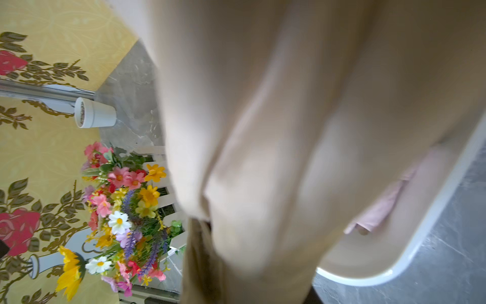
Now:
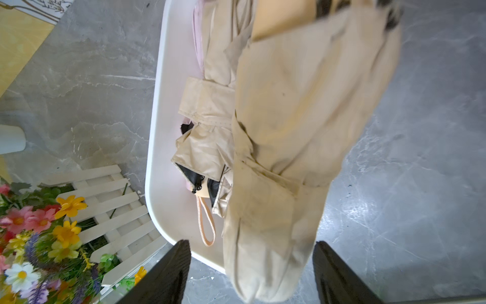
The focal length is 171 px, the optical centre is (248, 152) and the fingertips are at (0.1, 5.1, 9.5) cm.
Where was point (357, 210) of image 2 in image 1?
[450, 231]
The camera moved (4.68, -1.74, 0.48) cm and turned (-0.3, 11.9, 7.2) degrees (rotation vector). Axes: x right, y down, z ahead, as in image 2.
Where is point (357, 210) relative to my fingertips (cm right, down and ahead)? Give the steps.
Same point in image 1: (450, 231)
Lens distortion: small
With the camera's turn undone = (450, 231) rotated by (0.3, -11.9, -7.2) degrees = (387, 196)
Disparity in x = 387 − 357 = 30 px
Pixels from centre = 387 − 248 = 139 px
Depth = (focal length × move right − pixels from centre × move ahead) / disparity = (171 × 4.68 − 139 × 0.48) / 30 = (800.28 − 66.72) / 30 = 733.56 / 30 = 24.5 cm
Right of the camera ≈ 15.7 cm
Down from the camera ≈ 7.7 cm
From the fingertips = (right, down, depth) − fingertips = (15.7, 7.7, 24.5) − (0.1, 5.1, 9.5) = (15.6, 2.6, 15.0) cm
Would closing now pinch that exact spot? no
